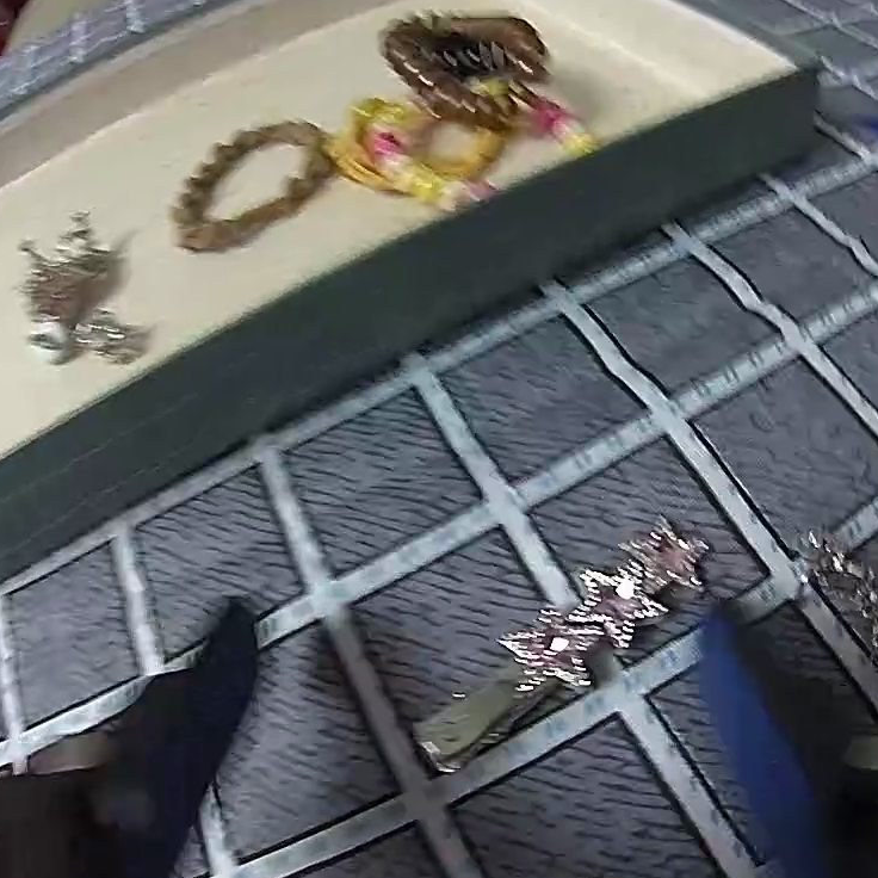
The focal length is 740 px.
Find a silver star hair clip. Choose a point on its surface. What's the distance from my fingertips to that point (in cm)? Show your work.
Where the fingertips would meet: at (477, 606), depth ~ 13.1 cm
Silver star hair clip: at (567, 649), depth ~ 12.8 cm
Ahead = object depth - fingertip depth = 12.8 - 13.1 = -0.3 cm
Right of the fingertips ~ 1.6 cm
Down from the fingertips ~ 0.8 cm
Distance = sqrt(ahead**2 + right**2 + down**2) = sqrt((-0.3)**2 + 1.6**2 + 0.8**2) = 1.8 cm
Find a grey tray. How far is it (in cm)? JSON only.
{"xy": [352, 363], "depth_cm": 16.5}
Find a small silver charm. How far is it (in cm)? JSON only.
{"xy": [861, 595], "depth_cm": 12.5}
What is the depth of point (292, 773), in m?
0.120
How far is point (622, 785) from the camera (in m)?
0.113
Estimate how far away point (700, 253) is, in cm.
18.2
